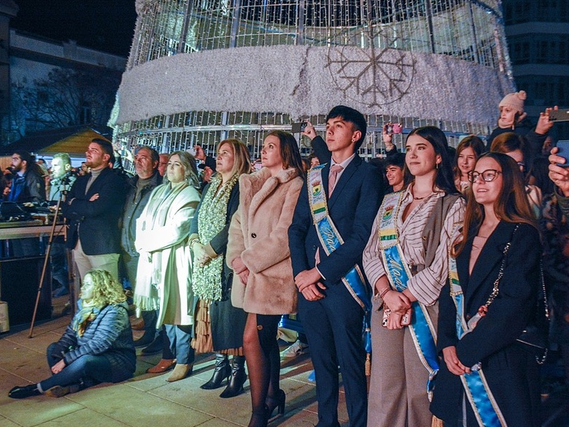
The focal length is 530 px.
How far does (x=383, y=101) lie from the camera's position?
8661 millimetres

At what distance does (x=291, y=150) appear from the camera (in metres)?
4.34

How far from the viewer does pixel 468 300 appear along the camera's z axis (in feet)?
8.70

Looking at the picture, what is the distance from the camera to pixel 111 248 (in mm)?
6138

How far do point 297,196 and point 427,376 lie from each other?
1.69 metres

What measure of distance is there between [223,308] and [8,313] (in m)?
3.78

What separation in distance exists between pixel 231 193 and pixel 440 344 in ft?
8.53

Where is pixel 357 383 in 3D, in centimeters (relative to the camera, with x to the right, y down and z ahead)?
(49, 113, 351)

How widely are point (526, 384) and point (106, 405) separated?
3.49 meters

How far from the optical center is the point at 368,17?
872 cm

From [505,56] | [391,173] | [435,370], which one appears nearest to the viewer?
[435,370]

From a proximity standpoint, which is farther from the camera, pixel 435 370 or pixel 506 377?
pixel 435 370

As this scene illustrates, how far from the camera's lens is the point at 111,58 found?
4386cm

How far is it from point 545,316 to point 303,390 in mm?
2808

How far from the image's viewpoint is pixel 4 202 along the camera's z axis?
23.3 feet

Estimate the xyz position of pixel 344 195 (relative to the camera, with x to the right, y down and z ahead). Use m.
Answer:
(0.40, -0.12, 3.60)

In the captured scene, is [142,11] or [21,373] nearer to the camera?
[21,373]

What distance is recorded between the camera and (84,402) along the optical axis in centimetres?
466

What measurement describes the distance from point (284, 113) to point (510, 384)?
709 centimetres

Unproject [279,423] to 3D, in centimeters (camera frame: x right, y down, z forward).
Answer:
(-4, 166, 418)

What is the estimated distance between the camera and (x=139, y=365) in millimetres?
5666

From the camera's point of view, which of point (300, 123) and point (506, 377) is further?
point (300, 123)

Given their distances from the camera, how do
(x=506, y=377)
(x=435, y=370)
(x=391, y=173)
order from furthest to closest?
(x=391, y=173) > (x=435, y=370) > (x=506, y=377)
